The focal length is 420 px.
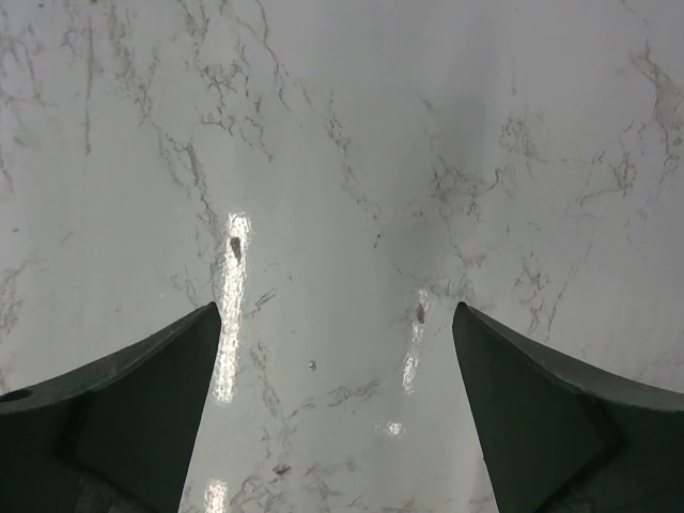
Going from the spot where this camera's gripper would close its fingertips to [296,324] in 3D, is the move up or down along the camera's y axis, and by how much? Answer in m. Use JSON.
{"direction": "down", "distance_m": 0.024}

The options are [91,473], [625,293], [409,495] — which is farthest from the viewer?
[409,495]

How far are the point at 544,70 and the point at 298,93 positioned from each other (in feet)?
0.474

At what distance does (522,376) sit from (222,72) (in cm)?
24.8

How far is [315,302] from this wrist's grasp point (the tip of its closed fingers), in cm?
12.8

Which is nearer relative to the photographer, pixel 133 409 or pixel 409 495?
pixel 133 409

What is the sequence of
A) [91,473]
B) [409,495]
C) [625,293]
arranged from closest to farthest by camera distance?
[91,473] → [625,293] → [409,495]

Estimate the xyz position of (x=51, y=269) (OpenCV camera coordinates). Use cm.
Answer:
(-20.7, 0.9, 29.7)

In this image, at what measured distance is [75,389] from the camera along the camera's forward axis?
78 millimetres

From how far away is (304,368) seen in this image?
0.284 meters

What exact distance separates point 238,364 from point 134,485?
204 millimetres

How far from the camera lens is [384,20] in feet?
0.802

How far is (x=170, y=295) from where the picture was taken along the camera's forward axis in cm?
28.8

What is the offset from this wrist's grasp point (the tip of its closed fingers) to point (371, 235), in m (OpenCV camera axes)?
(0.022, -0.035, 0.116)

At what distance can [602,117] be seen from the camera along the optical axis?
0.779ft

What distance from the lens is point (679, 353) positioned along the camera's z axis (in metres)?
0.252

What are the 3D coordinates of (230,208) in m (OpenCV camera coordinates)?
(-0.072, -0.032, 0.273)

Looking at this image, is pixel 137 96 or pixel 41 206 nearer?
pixel 137 96

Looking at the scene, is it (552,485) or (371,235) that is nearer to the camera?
(552,485)

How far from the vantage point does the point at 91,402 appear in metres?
0.074

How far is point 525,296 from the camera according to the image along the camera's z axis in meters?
0.259

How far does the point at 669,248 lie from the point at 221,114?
0.284m

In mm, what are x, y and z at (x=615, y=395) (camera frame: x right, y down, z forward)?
(48, 24, 72)

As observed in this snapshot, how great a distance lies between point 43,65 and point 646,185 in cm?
38.6

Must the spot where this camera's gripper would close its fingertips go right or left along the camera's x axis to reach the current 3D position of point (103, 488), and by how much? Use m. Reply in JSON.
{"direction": "left", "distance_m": 0.043}

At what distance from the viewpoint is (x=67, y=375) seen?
0.280ft

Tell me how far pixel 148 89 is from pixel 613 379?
0.953 ft
